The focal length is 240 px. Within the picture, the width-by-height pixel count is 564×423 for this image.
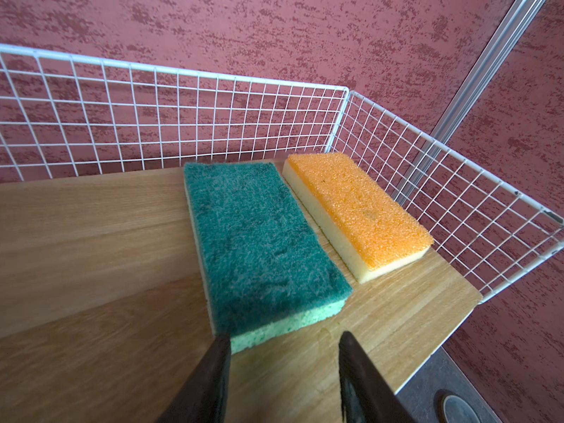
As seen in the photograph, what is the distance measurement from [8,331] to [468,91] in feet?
2.45

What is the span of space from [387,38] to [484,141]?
361 mm

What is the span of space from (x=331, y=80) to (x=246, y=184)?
279 mm

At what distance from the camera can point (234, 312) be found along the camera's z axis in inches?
4.03

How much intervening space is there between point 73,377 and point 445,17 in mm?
581

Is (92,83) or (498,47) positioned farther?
(498,47)

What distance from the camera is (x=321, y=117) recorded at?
15.70 inches

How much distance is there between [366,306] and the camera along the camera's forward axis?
0.14m

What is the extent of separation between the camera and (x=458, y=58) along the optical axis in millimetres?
471

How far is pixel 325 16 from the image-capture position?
29.7 cm

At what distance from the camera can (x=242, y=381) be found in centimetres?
10.3

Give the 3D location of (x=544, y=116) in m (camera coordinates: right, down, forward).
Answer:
(0.509, -0.172, 0.452)

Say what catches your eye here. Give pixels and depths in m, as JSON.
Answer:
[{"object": "dark green sponge", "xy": [261, 241], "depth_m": 0.133}, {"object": "orange sponge", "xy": [359, 212], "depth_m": 0.177}]

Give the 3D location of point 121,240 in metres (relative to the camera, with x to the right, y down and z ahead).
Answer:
(-0.090, 0.015, 0.135)

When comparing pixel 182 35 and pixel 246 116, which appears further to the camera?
pixel 246 116

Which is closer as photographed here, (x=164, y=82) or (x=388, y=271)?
(x=388, y=271)

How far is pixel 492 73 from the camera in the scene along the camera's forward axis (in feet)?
1.66

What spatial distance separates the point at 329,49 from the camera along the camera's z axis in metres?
0.33
